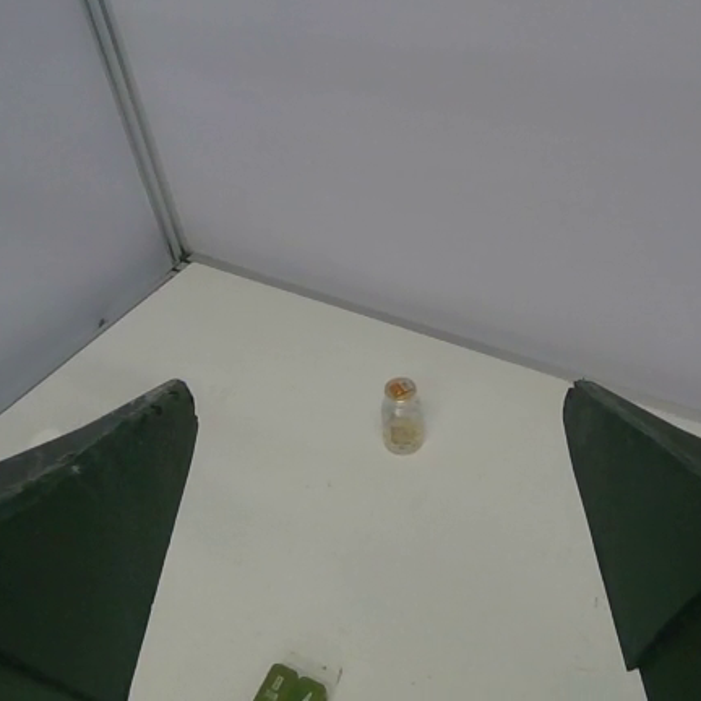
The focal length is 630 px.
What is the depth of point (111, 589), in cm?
10.3
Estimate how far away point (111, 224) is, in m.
1.08
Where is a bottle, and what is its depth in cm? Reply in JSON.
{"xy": [401, 408], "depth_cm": 75.4}
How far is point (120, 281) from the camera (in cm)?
113.3
